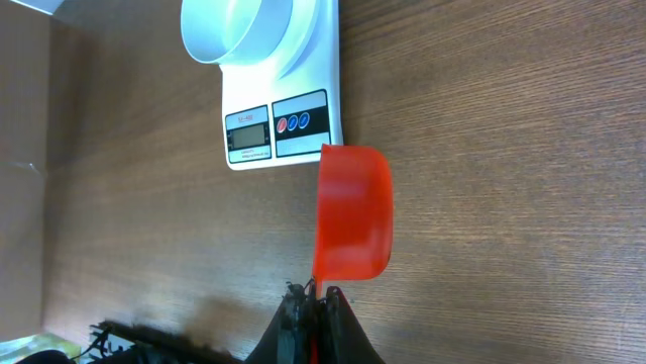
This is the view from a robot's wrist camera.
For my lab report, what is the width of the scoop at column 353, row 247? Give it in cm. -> 2.3 centimetres
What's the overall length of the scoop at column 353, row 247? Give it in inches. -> 1.7 inches
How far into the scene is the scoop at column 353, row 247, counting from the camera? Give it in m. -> 0.097 metres
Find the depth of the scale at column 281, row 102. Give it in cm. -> 32.5 centimetres
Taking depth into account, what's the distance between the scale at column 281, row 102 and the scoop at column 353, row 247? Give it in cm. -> 25.3 centimetres
